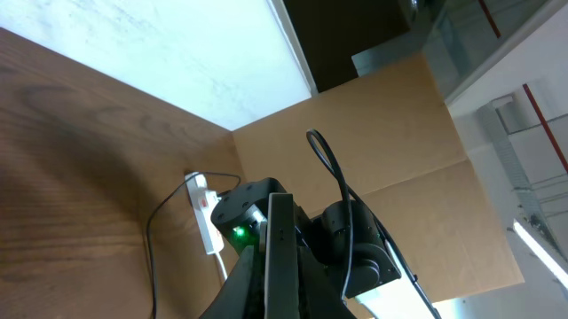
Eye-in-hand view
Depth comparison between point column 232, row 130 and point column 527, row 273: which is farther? point column 527, row 273
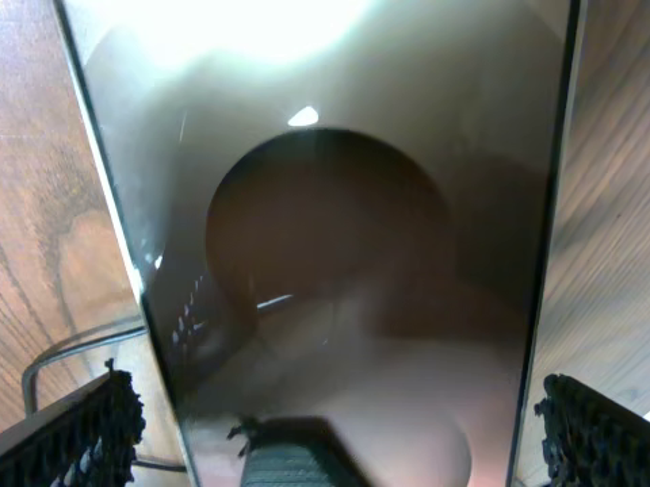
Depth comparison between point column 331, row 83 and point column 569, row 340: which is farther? point column 569, row 340
